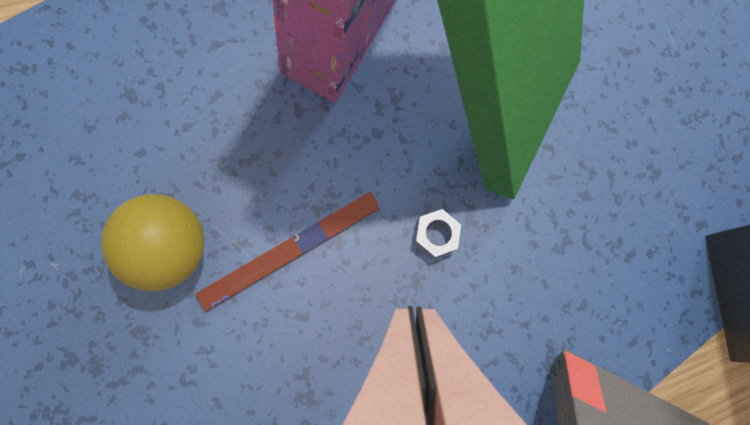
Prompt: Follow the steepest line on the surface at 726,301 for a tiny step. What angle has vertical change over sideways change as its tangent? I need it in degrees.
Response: 90

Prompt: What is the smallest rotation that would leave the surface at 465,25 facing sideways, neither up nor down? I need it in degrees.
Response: 0

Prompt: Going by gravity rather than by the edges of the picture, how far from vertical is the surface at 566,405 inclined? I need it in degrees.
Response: 0

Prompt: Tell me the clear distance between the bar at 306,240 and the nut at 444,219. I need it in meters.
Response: 0.02

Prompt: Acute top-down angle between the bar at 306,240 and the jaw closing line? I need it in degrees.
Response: 33

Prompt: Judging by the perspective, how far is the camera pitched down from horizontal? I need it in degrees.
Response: 77

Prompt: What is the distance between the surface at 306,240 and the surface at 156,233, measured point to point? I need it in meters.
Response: 0.07

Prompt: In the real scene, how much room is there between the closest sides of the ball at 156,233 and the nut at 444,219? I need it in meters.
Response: 0.09

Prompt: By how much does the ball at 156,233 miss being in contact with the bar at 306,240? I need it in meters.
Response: 0.01

